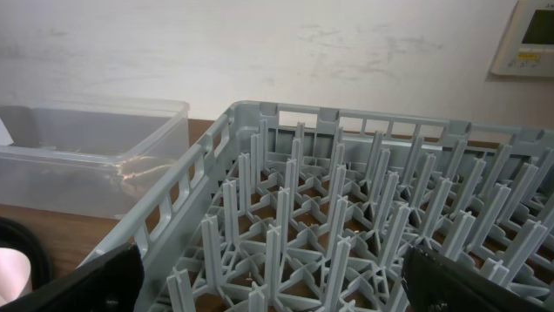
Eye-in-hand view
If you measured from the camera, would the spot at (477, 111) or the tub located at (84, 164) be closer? tub located at (84, 164)
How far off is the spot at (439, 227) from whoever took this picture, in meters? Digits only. 0.343
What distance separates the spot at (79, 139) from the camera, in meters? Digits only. 0.500
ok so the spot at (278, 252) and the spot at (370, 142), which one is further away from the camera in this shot spot at (370, 142)
